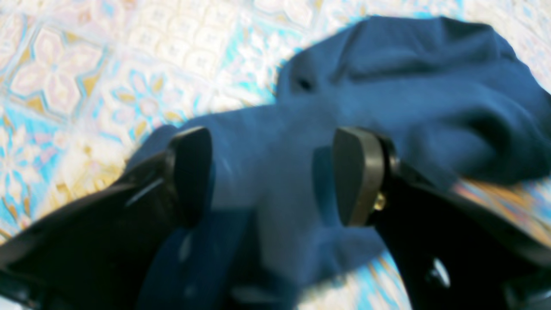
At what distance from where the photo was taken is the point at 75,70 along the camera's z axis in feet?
0.709

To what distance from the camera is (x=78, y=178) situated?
19.6 cm

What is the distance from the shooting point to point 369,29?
0.818 feet

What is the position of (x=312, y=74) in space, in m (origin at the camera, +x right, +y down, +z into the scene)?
(0.031, -0.079, 0.222)

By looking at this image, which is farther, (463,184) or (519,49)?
(519,49)

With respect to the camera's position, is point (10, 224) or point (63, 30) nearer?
point (10, 224)

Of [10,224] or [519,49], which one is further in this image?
[519,49]

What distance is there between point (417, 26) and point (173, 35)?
0.262 m

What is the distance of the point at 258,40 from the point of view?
24.4 cm

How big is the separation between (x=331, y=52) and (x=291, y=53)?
41 mm

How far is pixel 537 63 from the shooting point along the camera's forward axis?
0.292 meters

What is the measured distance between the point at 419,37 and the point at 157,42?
0.272m

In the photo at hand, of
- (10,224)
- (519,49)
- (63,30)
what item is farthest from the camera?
(519,49)

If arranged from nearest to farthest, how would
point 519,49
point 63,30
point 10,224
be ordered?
point 10,224 → point 63,30 → point 519,49

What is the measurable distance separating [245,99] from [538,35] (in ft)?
1.313

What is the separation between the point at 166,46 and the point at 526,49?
0.437 metres

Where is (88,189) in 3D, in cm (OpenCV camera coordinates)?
(-16.1, 2.7, 19.5)

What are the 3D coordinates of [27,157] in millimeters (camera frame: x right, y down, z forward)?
(-215, 0, 196)

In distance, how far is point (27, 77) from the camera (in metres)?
0.210

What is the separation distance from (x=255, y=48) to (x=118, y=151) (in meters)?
0.164

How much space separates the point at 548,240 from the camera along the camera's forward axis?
9.27 inches

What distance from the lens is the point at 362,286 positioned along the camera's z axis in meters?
0.204

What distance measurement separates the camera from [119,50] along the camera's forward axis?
22.5 centimetres
